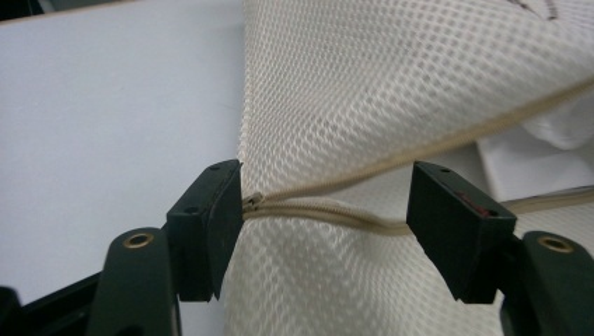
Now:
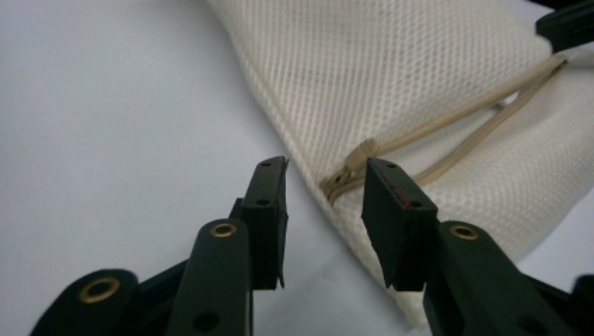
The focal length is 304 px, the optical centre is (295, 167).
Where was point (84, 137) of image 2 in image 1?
[68, 215]
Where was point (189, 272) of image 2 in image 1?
on the gripper
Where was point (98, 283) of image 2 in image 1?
on the gripper
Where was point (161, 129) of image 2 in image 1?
[155, 201]
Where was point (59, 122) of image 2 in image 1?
[41, 196]
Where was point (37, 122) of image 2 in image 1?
[16, 197]
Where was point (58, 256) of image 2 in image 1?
out of view
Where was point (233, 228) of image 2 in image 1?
on the gripper
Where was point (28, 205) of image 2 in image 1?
out of view
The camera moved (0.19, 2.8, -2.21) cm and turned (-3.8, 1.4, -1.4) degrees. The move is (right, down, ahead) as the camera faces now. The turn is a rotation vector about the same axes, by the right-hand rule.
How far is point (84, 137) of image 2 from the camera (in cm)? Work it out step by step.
In image 1: (68, 215)
Lens distortion: small
Corrected for the turn = (68, 215) rotated by (3.8, -1.4, 1.4) degrees = (57, 190)
Parallax in y = 190 - 137 = 53 px
Pixels from centre = 190 - 167 = 23 px
Depth = (focal length · move down - pixels from centre · move ahead) / parallax = (304 · 2.8 - 23 · (-2.21)) / 53 = (851.2 - (-50.83)) / 53 = 902.03 / 53 = 17.0 cm
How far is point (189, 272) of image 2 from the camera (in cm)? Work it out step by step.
In image 1: it moves with the camera, so can't triangulate
Depth ≈ 5.7 cm
